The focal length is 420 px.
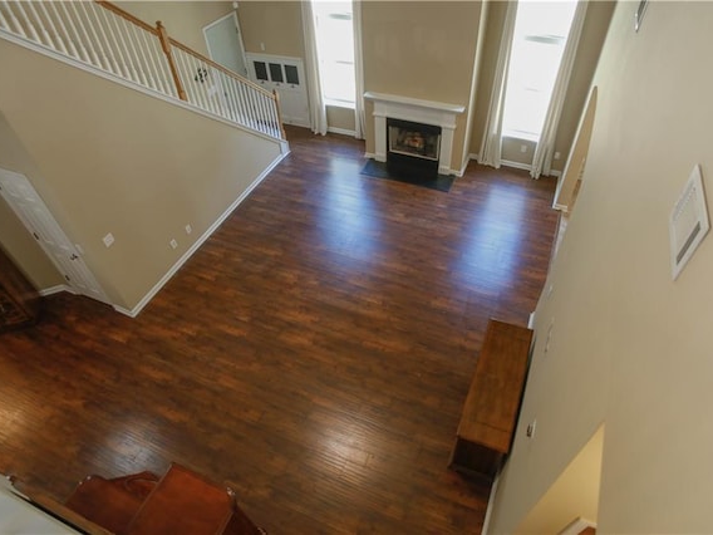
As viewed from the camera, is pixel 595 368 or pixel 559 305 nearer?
pixel 595 368

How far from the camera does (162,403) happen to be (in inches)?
180

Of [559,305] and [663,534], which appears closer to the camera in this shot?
[663,534]

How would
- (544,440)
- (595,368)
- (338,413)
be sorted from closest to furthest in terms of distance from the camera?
(595,368) < (544,440) < (338,413)

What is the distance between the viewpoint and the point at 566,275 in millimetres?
3136

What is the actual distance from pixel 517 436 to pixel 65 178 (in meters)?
4.85

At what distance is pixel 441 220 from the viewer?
21.5 feet

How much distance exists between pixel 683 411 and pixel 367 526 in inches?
137

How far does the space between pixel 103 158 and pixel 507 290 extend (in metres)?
5.02

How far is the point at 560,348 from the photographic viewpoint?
246 cm

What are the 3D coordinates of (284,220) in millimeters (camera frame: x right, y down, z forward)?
(-1146, -751, 6718)

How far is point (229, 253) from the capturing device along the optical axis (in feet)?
20.4

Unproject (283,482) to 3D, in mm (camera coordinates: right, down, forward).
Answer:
(-687, 2022, 3960)

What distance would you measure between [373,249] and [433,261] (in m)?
0.90

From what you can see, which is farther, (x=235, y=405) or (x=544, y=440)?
(x=235, y=405)

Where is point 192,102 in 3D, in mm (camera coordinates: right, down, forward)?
(-2178, -2200, 5645)

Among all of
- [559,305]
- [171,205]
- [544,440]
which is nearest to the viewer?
[544,440]

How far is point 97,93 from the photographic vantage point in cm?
431

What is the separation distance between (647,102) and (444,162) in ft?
18.5

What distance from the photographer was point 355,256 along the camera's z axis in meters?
6.04

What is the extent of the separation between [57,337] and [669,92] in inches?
245

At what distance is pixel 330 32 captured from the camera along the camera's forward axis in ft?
24.6

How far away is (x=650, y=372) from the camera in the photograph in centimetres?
103
